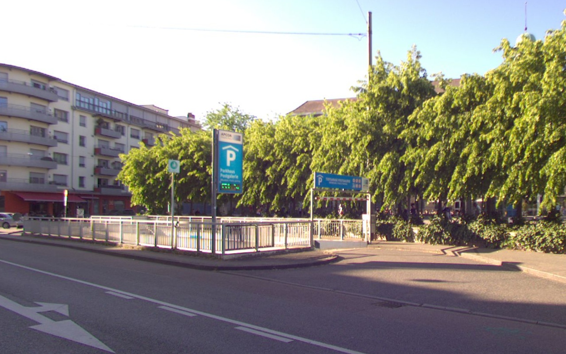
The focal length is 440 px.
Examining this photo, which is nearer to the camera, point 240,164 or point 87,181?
point 240,164

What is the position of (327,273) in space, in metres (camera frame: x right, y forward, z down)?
(1.16, 11.13, 2.40)

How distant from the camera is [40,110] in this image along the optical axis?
60082mm

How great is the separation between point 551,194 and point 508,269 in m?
3.82

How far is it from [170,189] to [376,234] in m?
19.4

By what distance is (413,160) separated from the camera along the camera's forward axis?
56.5 feet

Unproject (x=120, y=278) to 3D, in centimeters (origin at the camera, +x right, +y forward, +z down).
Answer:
(-373, 1065, 230)

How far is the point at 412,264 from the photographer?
12233 millimetres

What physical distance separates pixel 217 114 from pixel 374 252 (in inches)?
1773

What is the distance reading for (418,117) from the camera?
56.0ft

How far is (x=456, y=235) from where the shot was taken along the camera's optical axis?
54.5 ft

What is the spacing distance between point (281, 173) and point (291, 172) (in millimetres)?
1331

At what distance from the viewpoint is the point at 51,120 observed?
59.7 metres

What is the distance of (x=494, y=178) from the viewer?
49.7 ft

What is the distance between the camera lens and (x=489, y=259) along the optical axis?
12.4 metres

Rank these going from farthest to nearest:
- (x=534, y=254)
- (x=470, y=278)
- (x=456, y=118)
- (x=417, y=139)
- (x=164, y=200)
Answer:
1. (x=164, y=200)
2. (x=417, y=139)
3. (x=456, y=118)
4. (x=534, y=254)
5. (x=470, y=278)

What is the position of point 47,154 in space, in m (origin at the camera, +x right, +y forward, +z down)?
(-29.92, 60.44, -2.69)

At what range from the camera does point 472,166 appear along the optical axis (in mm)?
15220

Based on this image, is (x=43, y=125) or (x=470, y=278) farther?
(x=43, y=125)

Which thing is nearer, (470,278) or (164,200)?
(470,278)

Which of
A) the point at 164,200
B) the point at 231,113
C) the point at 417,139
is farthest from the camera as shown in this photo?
the point at 231,113

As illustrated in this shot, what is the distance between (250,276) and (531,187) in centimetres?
971

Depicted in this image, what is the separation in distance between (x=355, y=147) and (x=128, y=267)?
11.3 metres
